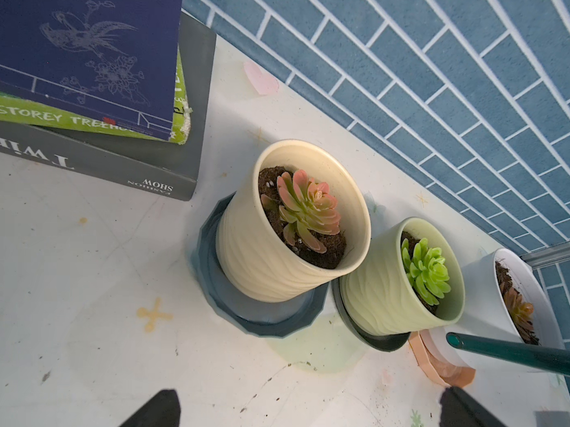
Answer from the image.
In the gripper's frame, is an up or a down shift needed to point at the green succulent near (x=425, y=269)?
You'd move down.

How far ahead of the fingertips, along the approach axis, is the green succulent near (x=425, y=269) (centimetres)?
15.5 centimetres more.

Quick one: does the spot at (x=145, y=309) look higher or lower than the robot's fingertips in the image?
In the image, the spot at (x=145, y=309) appears higher than the robot's fingertips.

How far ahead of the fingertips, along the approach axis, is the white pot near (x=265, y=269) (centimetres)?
10.1 centimetres more.

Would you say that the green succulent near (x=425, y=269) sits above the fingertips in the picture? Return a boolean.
True.

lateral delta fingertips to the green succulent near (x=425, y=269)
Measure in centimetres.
It comes to 11.0 centimetres right.

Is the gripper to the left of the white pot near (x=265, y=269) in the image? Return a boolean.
false

